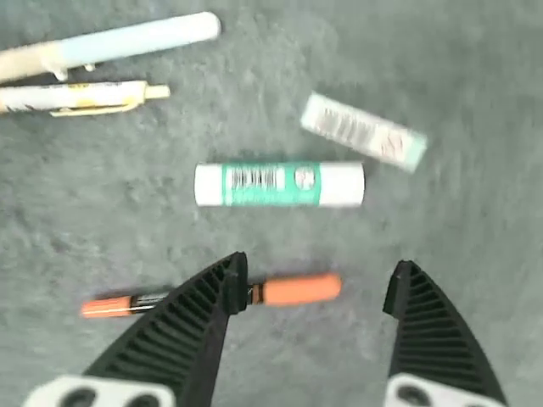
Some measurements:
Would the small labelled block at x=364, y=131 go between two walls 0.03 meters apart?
yes
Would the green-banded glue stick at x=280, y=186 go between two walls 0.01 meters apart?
no
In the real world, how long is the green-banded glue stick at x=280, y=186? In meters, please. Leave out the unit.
0.08
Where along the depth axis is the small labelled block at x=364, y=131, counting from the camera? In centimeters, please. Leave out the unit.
18
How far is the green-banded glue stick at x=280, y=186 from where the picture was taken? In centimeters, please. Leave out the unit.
18
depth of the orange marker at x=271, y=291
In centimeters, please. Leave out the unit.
20
